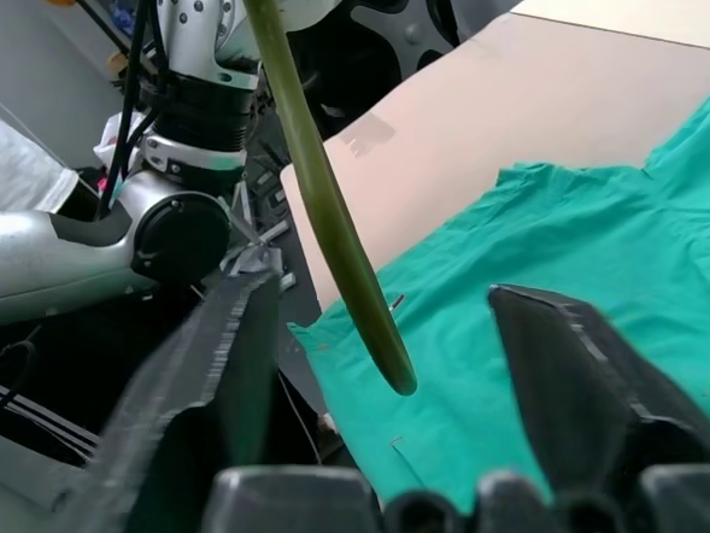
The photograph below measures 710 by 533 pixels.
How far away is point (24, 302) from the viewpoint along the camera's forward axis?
0.910 feet

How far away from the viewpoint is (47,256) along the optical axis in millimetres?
277

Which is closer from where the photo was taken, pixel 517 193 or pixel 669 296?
pixel 669 296

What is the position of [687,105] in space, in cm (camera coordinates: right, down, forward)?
(24.9, -12.1, 35.6)

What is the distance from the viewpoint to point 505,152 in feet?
1.435

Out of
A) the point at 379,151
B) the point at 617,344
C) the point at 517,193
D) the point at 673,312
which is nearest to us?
the point at 617,344

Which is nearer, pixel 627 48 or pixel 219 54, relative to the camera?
pixel 219 54

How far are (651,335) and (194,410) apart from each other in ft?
0.832

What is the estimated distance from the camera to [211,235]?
0.321 m

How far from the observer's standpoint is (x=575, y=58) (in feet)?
1.596

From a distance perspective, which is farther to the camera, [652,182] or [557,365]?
[652,182]

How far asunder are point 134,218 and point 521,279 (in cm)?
25.6

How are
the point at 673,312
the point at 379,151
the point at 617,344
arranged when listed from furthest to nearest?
the point at 379,151
the point at 673,312
the point at 617,344

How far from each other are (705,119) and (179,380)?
376mm

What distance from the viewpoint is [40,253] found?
0.275 metres

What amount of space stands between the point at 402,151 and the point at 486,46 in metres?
0.216

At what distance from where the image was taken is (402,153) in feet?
1.770

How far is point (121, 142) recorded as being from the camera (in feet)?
0.945

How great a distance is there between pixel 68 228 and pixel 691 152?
0.396 m

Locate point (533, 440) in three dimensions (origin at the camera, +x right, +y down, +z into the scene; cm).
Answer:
(3.2, 3.1, 8.5)

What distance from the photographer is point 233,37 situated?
267mm

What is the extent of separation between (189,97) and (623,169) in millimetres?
291

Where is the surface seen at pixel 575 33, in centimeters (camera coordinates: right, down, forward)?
(24.3, -25.7, 52.2)
